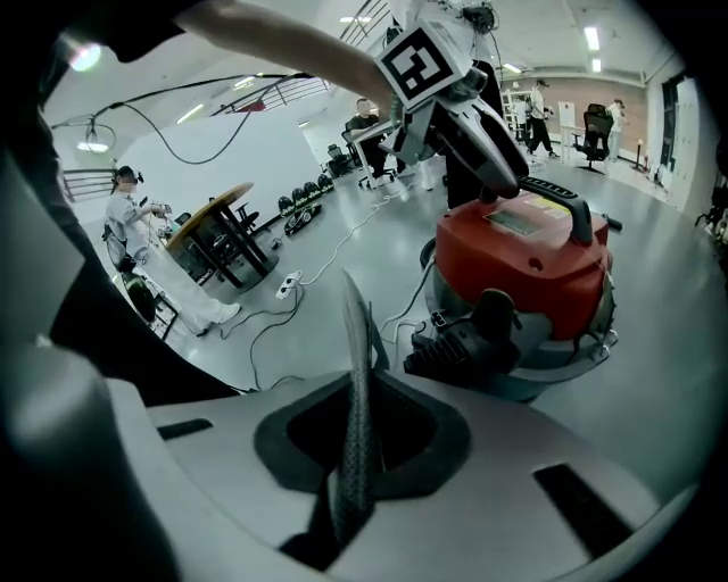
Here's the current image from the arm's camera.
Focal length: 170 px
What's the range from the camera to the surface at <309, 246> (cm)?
161.8 cm.
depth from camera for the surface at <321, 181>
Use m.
Close to 3.686 m.
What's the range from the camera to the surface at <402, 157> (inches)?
The depth is 7.9 in.
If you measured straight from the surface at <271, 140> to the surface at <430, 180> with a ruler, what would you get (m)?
They're about 3.687 m apart.
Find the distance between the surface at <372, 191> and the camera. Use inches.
Somewhere near 89.9 in.
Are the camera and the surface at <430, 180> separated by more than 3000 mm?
no
